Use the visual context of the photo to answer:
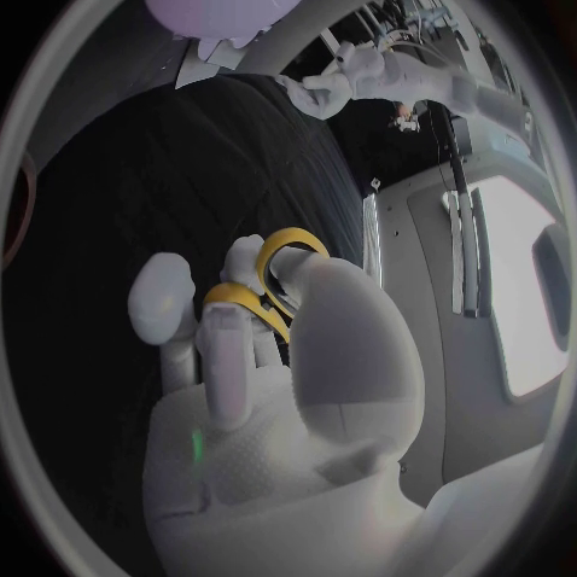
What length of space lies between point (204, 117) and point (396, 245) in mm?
2021

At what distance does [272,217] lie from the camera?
0.774m

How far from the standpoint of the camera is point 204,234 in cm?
50.6

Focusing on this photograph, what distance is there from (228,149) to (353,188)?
2.095 metres

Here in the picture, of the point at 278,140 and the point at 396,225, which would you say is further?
the point at 396,225

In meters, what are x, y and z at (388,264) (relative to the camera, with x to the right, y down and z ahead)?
(1.111, -0.208, 1.611)

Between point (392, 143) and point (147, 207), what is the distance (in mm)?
2912

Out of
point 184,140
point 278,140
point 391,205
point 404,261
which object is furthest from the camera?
point 391,205

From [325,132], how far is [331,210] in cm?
117.9

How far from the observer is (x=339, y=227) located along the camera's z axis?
1.446 meters

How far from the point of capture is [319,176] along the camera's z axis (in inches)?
50.79

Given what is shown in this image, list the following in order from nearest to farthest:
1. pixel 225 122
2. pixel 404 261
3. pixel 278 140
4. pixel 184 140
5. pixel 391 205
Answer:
pixel 184 140, pixel 225 122, pixel 278 140, pixel 404 261, pixel 391 205

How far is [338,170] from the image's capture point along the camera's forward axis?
5.857 feet

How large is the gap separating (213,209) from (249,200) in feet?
0.623

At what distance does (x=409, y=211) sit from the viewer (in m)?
1.730

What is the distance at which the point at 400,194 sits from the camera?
6.595ft

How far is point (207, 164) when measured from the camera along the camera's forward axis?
52.6 centimetres

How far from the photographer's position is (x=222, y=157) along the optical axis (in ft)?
1.912

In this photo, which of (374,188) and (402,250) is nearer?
(402,250)

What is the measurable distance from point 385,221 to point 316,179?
1.328m

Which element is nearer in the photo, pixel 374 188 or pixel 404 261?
pixel 404 261

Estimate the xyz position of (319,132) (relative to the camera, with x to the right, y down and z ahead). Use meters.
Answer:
(0.374, -1.483, 1.567)

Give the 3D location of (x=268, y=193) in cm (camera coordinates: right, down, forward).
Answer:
(-10.1, -39.0, 77.6)
